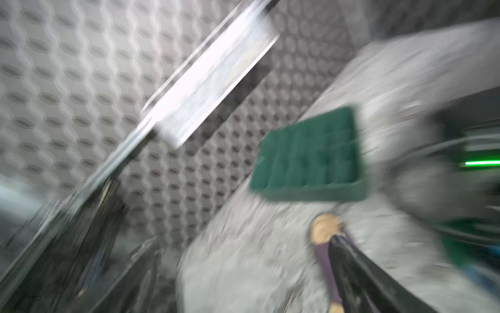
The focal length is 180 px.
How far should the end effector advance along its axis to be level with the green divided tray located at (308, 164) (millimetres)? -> 341 millimetres
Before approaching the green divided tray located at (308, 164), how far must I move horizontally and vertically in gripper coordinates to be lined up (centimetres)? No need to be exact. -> 17 centimetres right, 16 centimetres down
